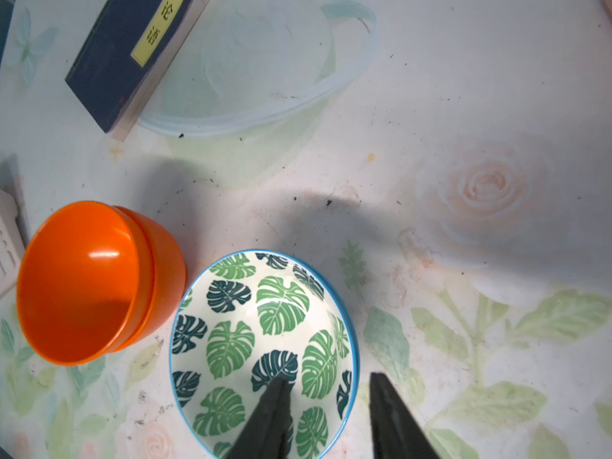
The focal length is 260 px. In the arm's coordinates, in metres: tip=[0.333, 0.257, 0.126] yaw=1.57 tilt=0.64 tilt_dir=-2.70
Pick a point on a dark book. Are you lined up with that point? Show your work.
Dark book: pixel (139, 32)
Going straight down, the gripper lands at: (357, 343)
Offset right in the picture ≈ -0.252 m
Offset up in the picture ≈ 0.283 m
Picture right, in the arm's axes = (cos(yaw), sin(yaw)) = (cos(1.57), sin(1.57)) = (0.001, 1.000)
Picture up, in the arm's axes = (-sin(yaw), cos(yaw)) = (-1.000, 0.001)
Move = offset right × picture right + offset up × picture up = -0.252 × (0.001, 1.000) + 0.283 × (-1.000, 0.001) = (-0.283, -0.252) m
Goal = tip + move = (0.333, 0.257) + (-0.283, -0.252) = (0.050, 0.005) m
Length of the move = √((-0.283)² + (-0.252)²) = 0.379 m
Lined up (within 0.02 m)? 0.379 ≥ 0.02, so no
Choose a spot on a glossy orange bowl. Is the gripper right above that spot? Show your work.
Glossy orange bowl: pixel (85, 276)
Going straight down, the gripper lands at: (357, 343)
Offset right in the picture ≈ -0.245 m
Offset up in the picture ≈ 0.030 m
Picture right, in the arm's axes = (cos(yaw), sin(yaw)) = (cos(1.57), sin(1.57)) = (0.001, 1.000)
Picture up, in the arm's axes = (-sin(yaw), cos(yaw)) = (-1.000, 0.001)
Move = offset right × picture right + offset up × picture up = -0.245 × (0.001, 1.000) + 0.030 × (-1.000, 0.001) = (-0.030, -0.245) m
Goal = tip + move = (0.333, 0.257) + (-0.030, -0.245) = (0.303, 0.012) m
Length of the move = √((-0.030)² + (-0.245)²) = 0.247 m
Lined up (within 0.02 m)? 0.247 ≥ 0.02, so no
